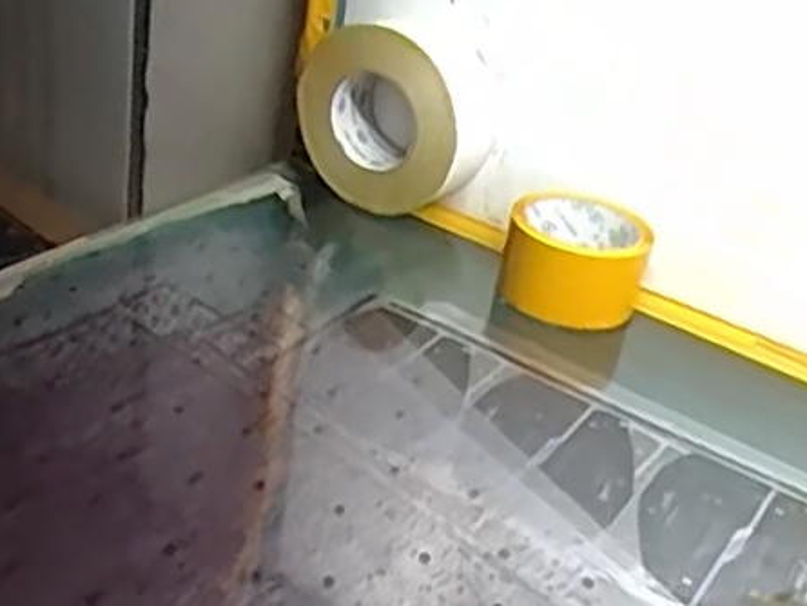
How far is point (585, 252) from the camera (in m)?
0.734
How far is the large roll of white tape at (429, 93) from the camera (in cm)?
82.6
